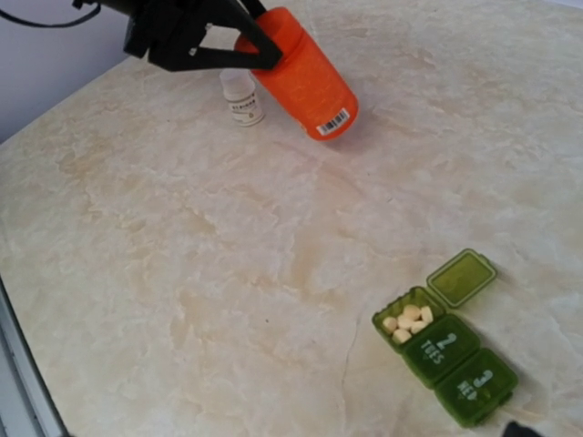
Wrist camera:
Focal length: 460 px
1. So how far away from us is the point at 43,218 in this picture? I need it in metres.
The point at 43,218 sits about 0.479 metres away.
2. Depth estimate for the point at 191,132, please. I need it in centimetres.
The camera is 51.0 centimetres from the point at 191,132.
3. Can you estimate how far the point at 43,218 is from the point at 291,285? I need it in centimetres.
Looks like 31.1 centimetres.
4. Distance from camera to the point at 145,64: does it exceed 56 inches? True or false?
false
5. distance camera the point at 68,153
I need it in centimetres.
56.1 centimetres.
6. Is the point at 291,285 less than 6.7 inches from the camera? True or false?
false
